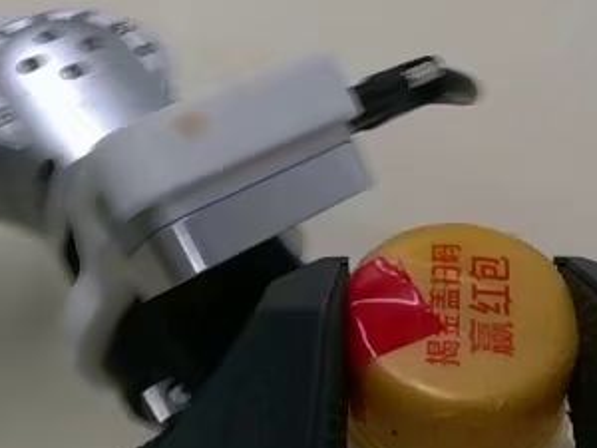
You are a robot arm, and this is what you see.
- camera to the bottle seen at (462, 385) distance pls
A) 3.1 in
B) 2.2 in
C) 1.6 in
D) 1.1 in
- A
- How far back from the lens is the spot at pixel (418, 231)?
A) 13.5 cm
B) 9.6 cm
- B
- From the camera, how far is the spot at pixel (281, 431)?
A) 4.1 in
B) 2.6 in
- B
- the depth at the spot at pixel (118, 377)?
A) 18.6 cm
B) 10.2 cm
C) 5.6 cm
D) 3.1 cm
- A
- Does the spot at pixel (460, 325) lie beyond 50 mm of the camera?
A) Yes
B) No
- A
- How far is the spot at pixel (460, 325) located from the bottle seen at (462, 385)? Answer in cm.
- 0.8 cm
